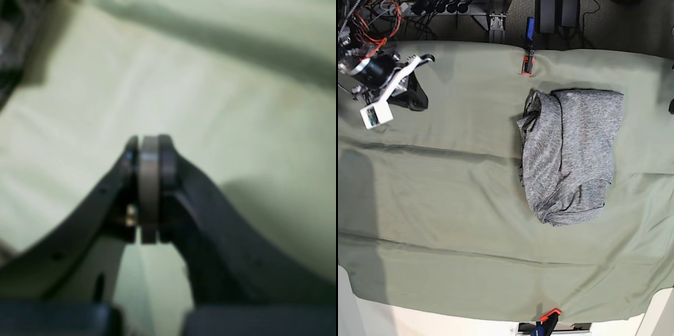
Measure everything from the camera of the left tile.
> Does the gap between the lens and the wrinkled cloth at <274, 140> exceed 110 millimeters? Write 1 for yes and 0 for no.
1
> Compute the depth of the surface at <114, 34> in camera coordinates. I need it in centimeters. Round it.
It's about 20 centimeters away.
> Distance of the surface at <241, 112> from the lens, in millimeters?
170 millimeters from the camera.
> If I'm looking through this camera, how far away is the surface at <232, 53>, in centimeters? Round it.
Somewhere near 17 centimeters.
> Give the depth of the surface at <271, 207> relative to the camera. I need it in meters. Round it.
About 0.16 meters.
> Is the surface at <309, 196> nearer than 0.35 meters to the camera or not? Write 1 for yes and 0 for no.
1
